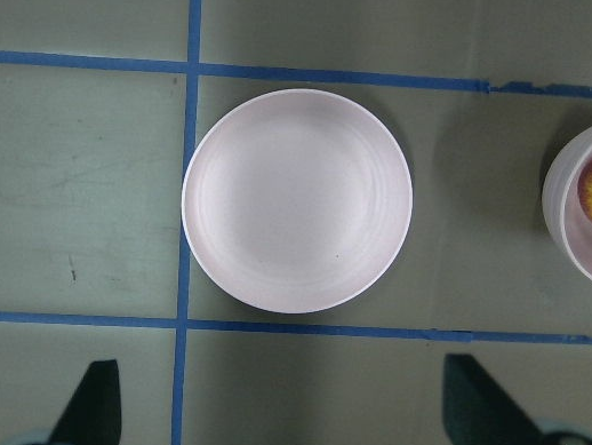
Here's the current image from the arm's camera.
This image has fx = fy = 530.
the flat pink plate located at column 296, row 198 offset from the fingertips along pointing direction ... 0.32m
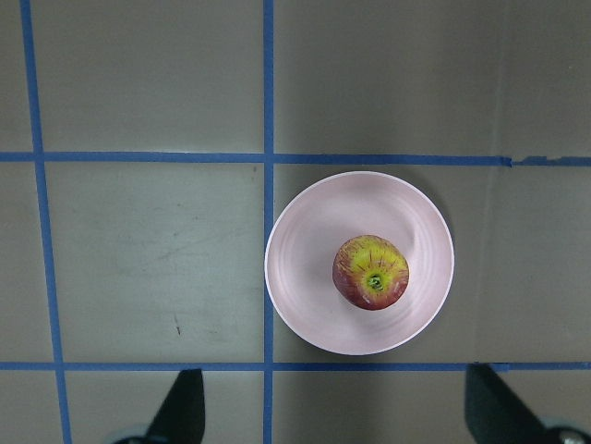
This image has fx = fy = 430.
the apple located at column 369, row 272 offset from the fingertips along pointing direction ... 0.24m
